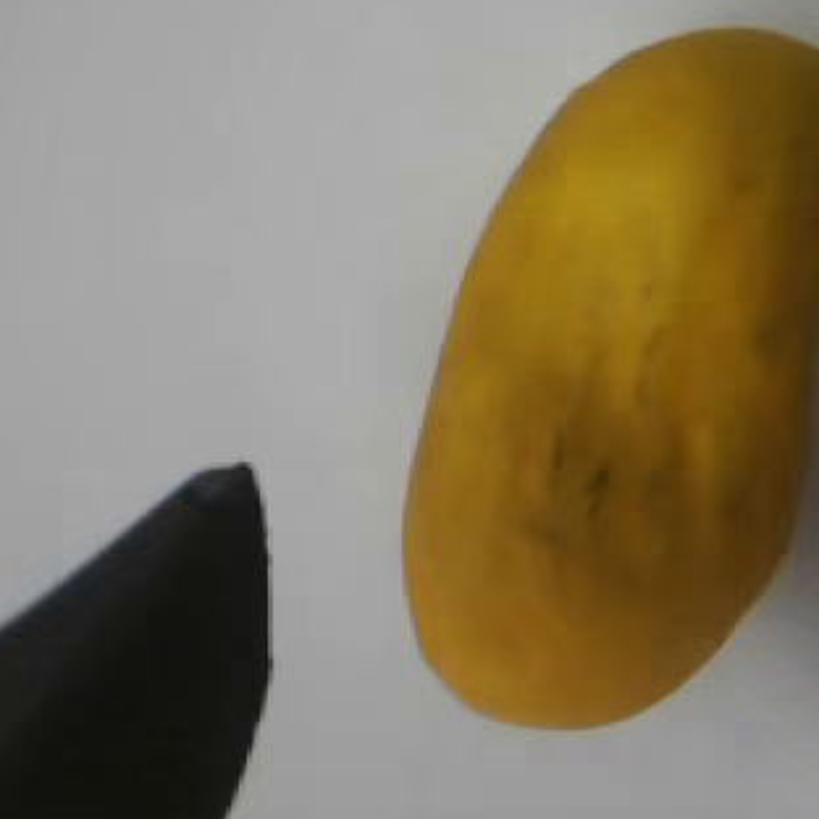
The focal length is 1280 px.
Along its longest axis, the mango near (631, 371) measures 0.116 m.
